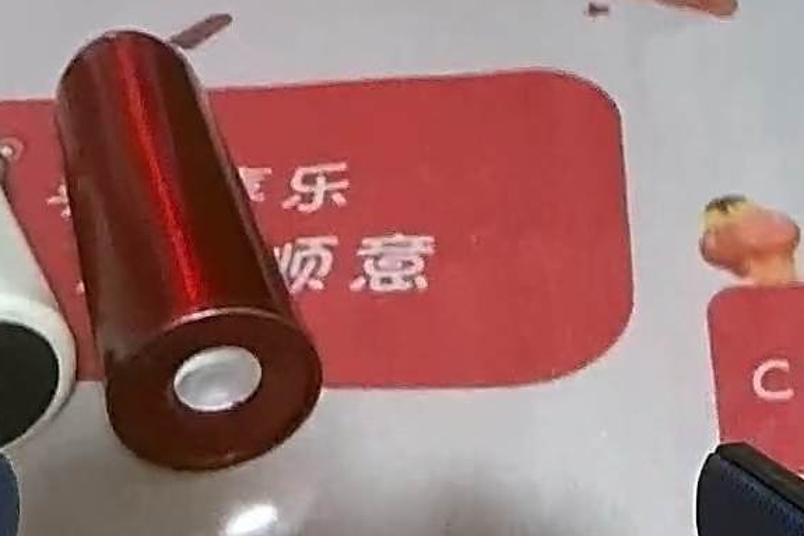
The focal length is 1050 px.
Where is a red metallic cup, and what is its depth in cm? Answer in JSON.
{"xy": [209, 354], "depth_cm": 28.6}
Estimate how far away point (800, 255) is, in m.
0.336
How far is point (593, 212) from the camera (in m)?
0.373
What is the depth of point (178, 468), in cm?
30.7
